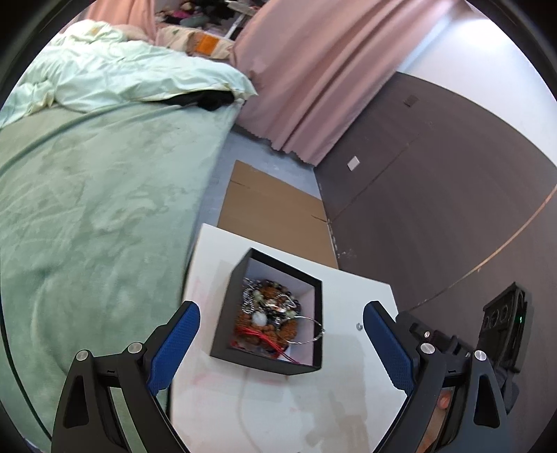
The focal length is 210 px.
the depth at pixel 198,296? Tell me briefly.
221 mm from the camera.

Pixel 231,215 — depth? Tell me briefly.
I'd say 941 mm.

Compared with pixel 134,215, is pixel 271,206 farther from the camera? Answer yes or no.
Yes

